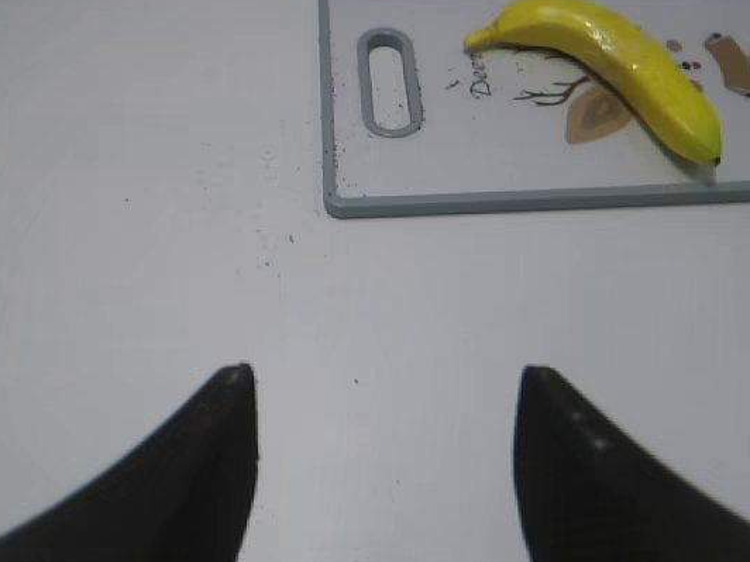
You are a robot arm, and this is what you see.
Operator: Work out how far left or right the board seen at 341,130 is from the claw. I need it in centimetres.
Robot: Should be 2.5 cm left.
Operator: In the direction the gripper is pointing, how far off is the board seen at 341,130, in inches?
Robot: 14.1 in.
